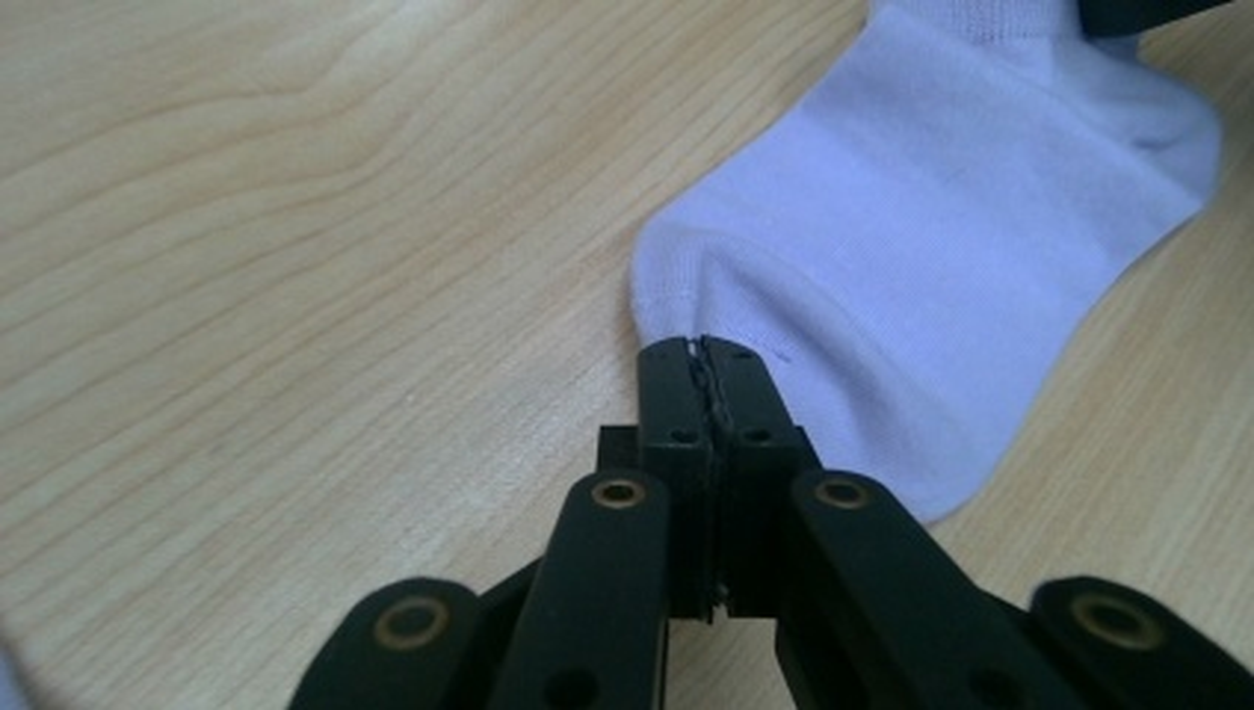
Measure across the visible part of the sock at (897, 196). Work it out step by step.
True span: about 7.7 cm
Opposite edges: (791, 113), (1070, 333)
Span in pixels = sqrt((1070 - 791)^2 + (333 - 113)^2) = 355 px
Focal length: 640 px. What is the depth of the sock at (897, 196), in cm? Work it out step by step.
Distance from the camera = focal length * true span / span in pixels = 640 * 7.7 / 355 = 13.9 cm
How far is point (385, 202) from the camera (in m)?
0.132
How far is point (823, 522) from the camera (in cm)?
6.6
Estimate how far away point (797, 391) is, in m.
0.108
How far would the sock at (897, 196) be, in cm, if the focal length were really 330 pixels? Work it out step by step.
Distance from the camera = focal length * true span / span in pixels = 330 * 7.7 / 355 = 7.2 cm
